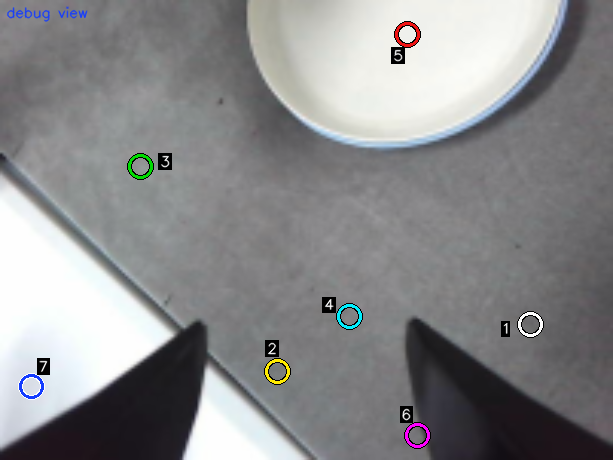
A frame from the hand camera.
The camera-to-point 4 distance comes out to 32.4 centimeters.
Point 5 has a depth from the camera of 34.2 centimeters.
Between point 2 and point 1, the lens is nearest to point 1.
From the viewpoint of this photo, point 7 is 39.4 centimeters away.
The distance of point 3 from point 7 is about 19.1 centimeters.
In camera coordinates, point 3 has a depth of 40.5 centimeters.
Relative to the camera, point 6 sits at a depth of 29.8 centimeters.
